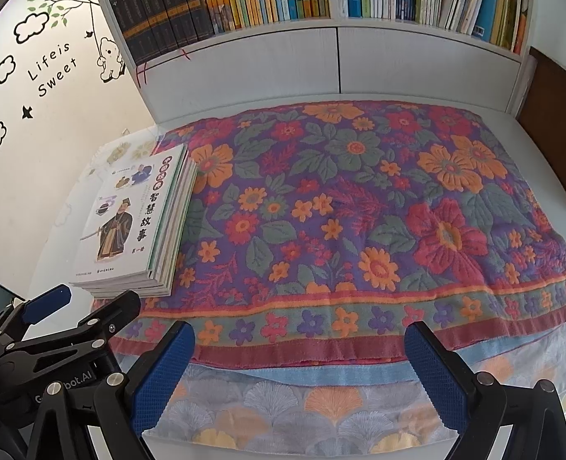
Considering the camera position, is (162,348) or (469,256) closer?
(162,348)

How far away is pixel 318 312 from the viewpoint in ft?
0.845

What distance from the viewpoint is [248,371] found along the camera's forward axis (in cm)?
23.1

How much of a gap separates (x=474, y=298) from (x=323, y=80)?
1.744 feet

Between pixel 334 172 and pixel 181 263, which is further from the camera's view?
pixel 334 172

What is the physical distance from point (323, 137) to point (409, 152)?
14.9 cm

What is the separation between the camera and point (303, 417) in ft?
0.663

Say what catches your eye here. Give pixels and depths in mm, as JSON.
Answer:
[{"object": "white bookshelf", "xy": [336, 56], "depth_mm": 463}, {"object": "fan-pattern cloth", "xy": [316, 413], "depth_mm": 202}]

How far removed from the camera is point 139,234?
28.3cm

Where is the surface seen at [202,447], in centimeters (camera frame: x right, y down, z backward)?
(-9.5, 23.6, -19.6)

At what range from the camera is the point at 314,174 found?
0.372m

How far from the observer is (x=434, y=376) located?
0.071 metres

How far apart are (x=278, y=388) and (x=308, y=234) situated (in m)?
0.182

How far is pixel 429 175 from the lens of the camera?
13.38 inches

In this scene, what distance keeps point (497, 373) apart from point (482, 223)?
20.3 centimetres

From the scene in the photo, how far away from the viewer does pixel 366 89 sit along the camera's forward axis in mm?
524

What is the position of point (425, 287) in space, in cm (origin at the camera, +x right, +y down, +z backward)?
(15.9, 6.2, -25.0)

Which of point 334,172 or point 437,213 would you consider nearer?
point 437,213
